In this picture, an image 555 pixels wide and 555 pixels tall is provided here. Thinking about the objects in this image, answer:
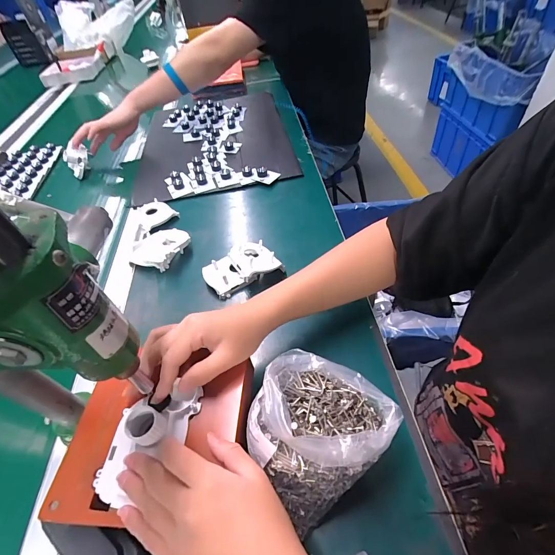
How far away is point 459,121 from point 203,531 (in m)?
1.86

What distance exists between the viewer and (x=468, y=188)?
0.28 m

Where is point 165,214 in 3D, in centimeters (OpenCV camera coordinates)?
(-20.9, -11.6, 59.1)

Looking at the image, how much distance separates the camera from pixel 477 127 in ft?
4.54

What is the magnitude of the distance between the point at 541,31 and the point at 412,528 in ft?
5.70

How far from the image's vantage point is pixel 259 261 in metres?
0.48

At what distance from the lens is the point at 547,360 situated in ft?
0.66

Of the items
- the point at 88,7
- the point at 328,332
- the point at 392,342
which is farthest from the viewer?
the point at 88,7

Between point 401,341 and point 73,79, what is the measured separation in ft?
4.65

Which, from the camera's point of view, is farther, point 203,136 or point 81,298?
point 203,136

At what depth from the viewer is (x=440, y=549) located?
26.5 cm

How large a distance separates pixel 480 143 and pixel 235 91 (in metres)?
1.15

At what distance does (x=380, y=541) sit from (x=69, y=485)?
0.27 metres

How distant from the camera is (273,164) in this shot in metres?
0.66

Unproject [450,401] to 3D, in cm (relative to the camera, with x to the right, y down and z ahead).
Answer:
(15.0, 10.7, 27.5)

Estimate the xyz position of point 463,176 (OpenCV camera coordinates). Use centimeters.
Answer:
(17.1, -9.3, 29.3)

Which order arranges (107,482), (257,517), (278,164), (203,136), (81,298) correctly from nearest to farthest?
(81,298), (257,517), (107,482), (278,164), (203,136)

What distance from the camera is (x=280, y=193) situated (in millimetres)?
613

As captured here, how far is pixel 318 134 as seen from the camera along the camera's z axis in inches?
50.12

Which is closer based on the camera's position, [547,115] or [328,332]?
[547,115]

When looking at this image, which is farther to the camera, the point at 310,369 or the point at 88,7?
the point at 88,7

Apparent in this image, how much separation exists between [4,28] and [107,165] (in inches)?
42.66

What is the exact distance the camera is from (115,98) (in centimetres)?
145.2
